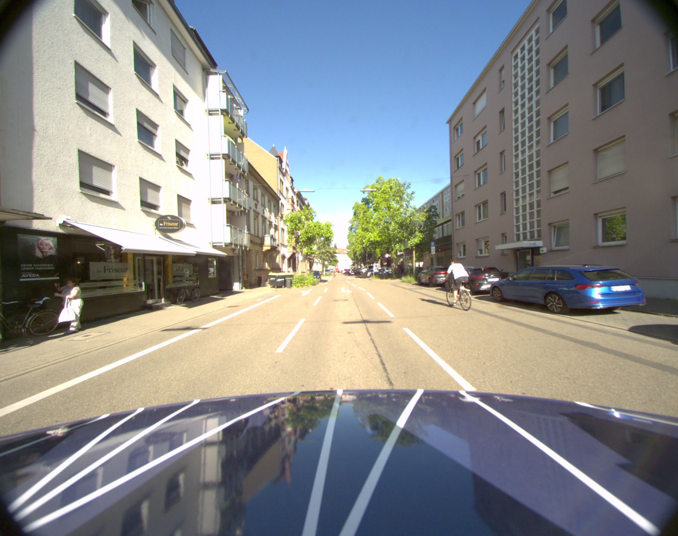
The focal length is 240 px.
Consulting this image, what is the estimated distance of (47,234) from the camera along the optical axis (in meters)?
6.68

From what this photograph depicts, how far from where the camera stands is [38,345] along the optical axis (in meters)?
5.96

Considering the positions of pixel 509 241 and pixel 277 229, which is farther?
pixel 277 229

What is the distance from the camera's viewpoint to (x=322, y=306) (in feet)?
35.6

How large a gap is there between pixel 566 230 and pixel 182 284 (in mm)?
19457

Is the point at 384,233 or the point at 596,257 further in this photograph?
the point at 384,233

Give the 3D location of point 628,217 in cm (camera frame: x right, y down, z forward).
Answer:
(1084, -199, 896)

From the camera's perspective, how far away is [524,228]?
15.0 meters

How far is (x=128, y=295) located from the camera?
9232 millimetres

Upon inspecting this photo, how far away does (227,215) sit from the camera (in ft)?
56.6

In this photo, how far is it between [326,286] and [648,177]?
62.1 feet

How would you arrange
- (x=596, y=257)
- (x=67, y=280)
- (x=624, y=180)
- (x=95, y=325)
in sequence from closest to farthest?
(x=67, y=280) → (x=95, y=325) → (x=624, y=180) → (x=596, y=257)

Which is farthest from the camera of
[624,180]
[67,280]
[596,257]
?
[596,257]

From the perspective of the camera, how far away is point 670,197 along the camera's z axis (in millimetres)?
7843

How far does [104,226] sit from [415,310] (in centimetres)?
1163

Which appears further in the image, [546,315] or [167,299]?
[167,299]

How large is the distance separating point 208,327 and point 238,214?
1350cm

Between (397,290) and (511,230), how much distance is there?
319 inches

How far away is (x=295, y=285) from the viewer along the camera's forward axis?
22046mm

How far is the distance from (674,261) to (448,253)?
25.0m

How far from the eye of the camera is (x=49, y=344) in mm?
6027

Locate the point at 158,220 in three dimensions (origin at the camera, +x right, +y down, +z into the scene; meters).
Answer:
(-7.91, -2.16, 10.34)

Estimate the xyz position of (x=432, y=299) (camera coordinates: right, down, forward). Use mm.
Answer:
(4693, 1468, 12127)
